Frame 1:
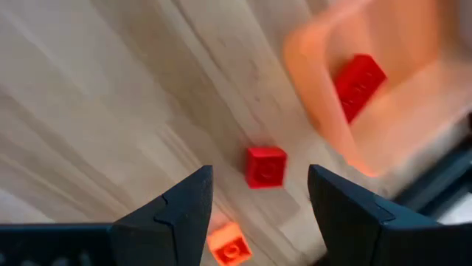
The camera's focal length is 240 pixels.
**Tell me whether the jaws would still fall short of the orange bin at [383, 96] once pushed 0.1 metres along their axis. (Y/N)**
Y

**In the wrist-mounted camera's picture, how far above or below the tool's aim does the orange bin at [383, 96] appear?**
The orange bin at [383, 96] is 0.004 metres up.

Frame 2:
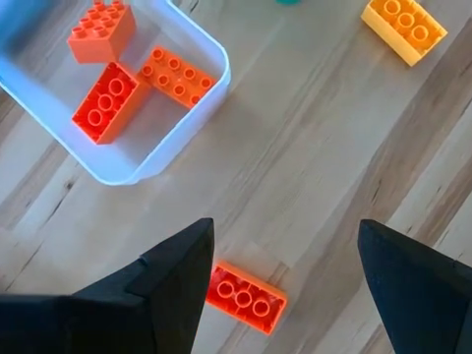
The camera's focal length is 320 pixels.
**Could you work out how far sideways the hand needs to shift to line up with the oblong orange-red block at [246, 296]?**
About 0.024 metres left, I think.

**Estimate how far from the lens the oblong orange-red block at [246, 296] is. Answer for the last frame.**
It's about 0.259 metres away.

